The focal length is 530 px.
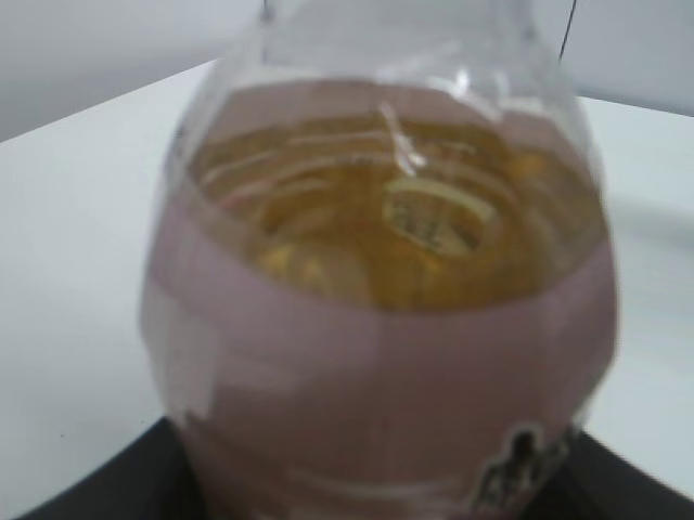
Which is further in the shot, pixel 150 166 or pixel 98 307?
pixel 150 166

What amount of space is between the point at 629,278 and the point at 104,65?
0.532 meters

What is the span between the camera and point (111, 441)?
0.196m

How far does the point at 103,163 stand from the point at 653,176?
1.328 feet

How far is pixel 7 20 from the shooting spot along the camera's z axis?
46.8 centimetres

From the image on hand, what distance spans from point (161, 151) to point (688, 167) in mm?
411

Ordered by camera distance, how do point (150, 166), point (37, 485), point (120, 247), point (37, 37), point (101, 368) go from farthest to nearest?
1. point (37, 37)
2. point (150, 166)
3. point (120, 247)
4. point (101, 368)
5. point (37, 485)

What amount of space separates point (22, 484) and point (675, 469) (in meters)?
0.236

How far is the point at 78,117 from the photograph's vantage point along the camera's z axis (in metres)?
0.423

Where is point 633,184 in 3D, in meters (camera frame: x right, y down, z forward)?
(0.213, -0.043, 0.400)

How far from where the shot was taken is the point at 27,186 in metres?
0.334

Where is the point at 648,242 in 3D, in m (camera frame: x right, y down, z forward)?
(0.190, 0.000, 0.339)

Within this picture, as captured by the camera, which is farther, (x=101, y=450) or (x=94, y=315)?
(x=94, y=315)

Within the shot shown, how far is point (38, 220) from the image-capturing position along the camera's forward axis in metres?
0.306

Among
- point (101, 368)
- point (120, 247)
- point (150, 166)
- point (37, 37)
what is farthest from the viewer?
point (37, 37)

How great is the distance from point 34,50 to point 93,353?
1.296 ft

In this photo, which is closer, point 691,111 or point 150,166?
point 150,166

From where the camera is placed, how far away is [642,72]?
56.7 centimetres

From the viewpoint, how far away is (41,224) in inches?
11.92

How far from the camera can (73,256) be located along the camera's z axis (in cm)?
28.2

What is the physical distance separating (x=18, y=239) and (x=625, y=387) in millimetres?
311

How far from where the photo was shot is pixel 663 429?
22.1 centimetres

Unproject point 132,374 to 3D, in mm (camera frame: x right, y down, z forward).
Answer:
(-88, 54, 221)
